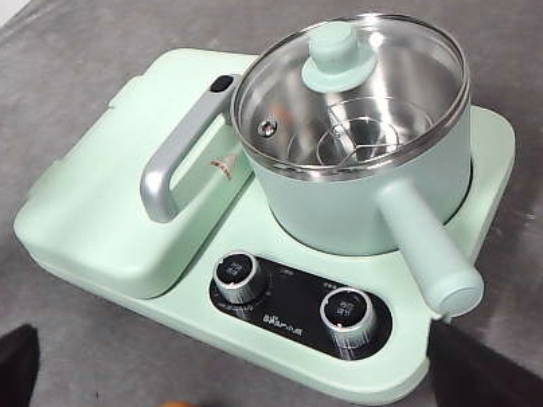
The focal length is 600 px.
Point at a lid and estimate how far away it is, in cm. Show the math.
Pixel: (354, 94)
Edges: (240, 133), (463, 59)
Size in pixels = √((463 - 240)² + (133 - 59)²) = 235 px
True size ≈ 14.9 cm
Distance from the camera = focal length × true size / size in pixels = 600 × 14.9 / 235 = 38.0 cm
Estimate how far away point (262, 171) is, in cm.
40.2
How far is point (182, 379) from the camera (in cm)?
46.3
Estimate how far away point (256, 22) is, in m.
0.766
